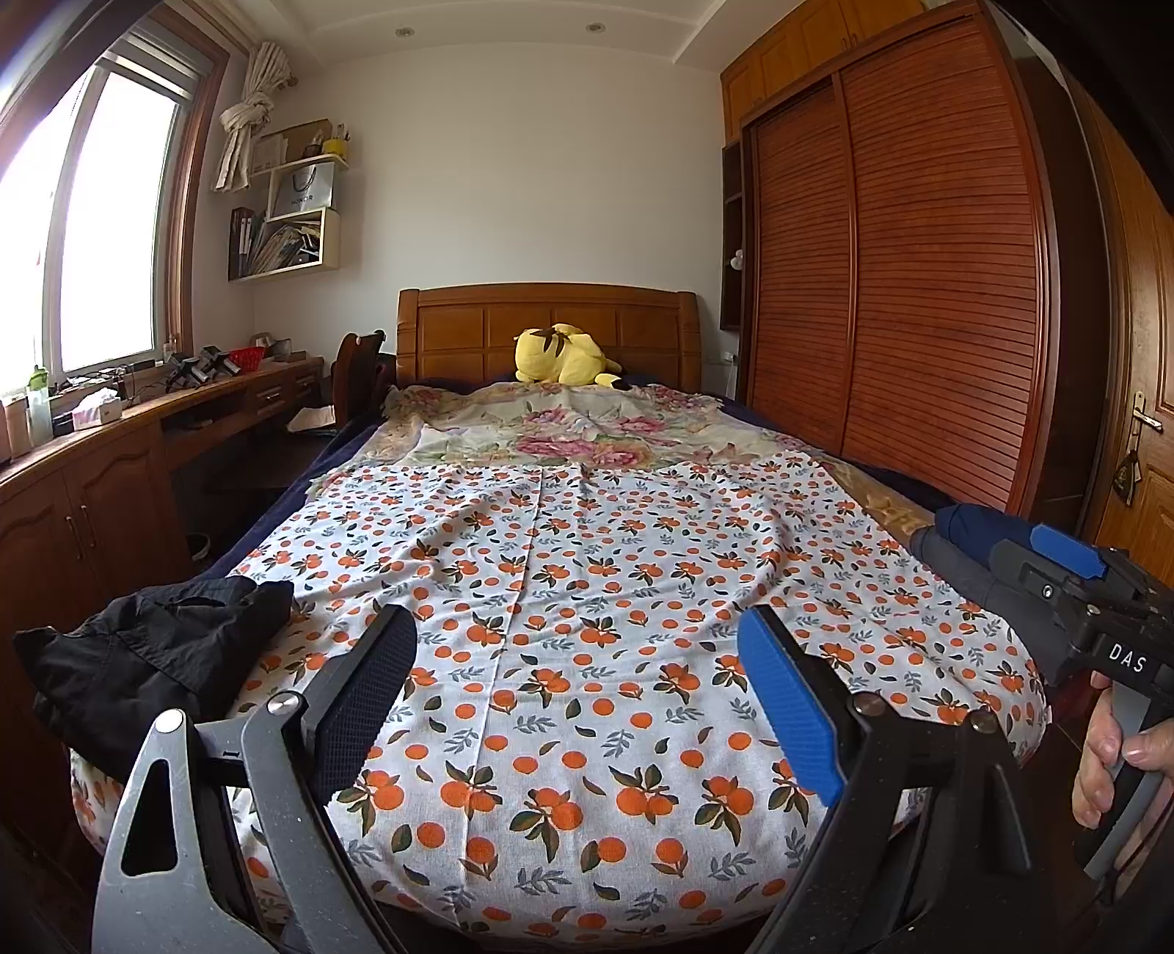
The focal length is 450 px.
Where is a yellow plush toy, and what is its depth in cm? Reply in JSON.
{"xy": [560, 352], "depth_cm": 177.7}
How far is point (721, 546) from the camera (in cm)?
69.8
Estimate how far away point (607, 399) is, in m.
1.650
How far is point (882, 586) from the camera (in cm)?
55.2
